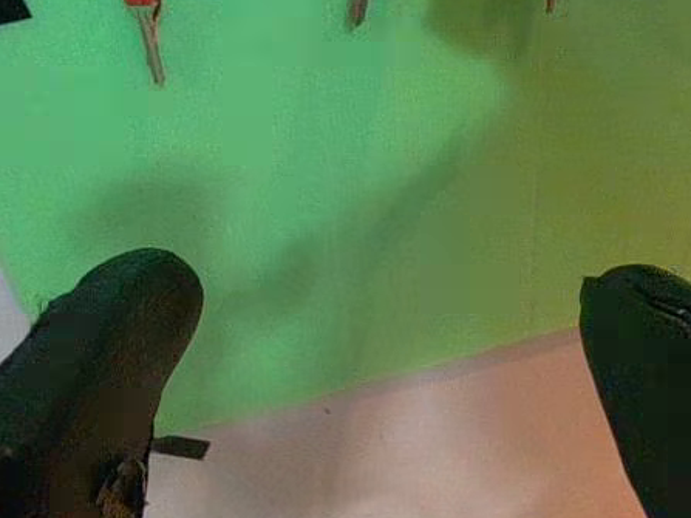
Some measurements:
In this photo, of the spot at pixel x=350, y=262 and the spot at pixel x=667, y=515, the one closer to the camera is the spot at pixel x=667, y=515.
The spot at pixel x=390, y=317 sits 38 centimetres from the camera.
In terms of distance to the camera, between the spot at pixel x=189, y=78 and the spot at pixel x=350, y=274 the larger belongs to the spot at pixel x=350, y=274.
From the viewpoint of this photo, the spot at pixel x=306, y=105 is 29 centimetres away.
The picture puts the spot at pixel x=487, y=161 at a depth of 33 centimetres.
